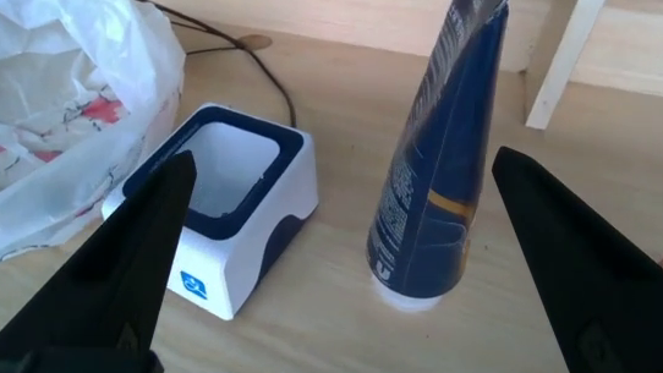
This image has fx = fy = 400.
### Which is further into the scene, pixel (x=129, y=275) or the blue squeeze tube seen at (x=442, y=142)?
blue squeeze tube seen at (x=442, y=142)

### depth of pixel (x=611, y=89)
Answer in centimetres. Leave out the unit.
42

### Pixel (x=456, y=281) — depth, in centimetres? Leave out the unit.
22

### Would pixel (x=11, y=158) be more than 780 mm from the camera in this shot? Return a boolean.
False

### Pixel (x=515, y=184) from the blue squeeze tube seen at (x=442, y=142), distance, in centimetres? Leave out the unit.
3

